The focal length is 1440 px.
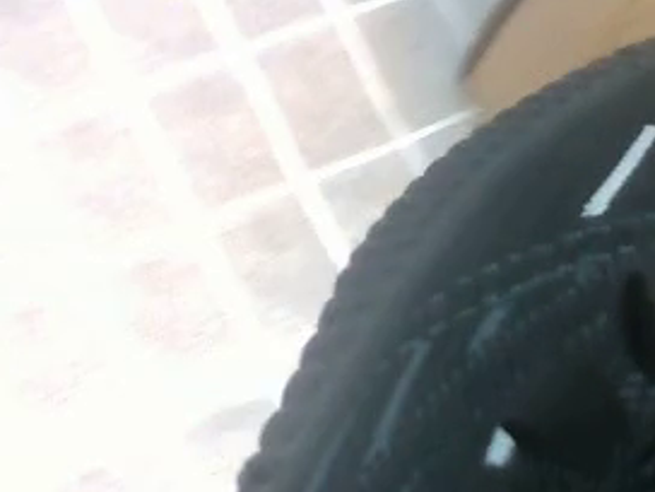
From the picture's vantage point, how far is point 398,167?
49.1 cm

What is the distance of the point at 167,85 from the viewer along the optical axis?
0.481 m

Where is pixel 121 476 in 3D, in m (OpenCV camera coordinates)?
(-0.061, 0.068, 0.431)

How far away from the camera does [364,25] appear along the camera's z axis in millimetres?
508

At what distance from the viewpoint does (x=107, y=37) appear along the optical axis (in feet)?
1.582

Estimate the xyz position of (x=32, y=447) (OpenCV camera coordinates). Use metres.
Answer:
(-0.085, 0.059, 0.428)

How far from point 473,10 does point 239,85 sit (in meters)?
0.092

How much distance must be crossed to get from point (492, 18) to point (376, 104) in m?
0.051

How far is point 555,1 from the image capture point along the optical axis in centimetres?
43.4

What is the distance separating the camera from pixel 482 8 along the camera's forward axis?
52.2 cm

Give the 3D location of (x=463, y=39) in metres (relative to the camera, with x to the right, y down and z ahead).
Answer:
(0.048, -0.072, 0.515)

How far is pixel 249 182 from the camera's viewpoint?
0.475 meters

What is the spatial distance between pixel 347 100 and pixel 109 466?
14.9 centimetres

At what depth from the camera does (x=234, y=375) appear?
1.477 feet

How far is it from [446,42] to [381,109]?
3.8cm

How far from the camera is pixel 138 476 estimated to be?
1.417ft

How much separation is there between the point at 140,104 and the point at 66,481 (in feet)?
0.408
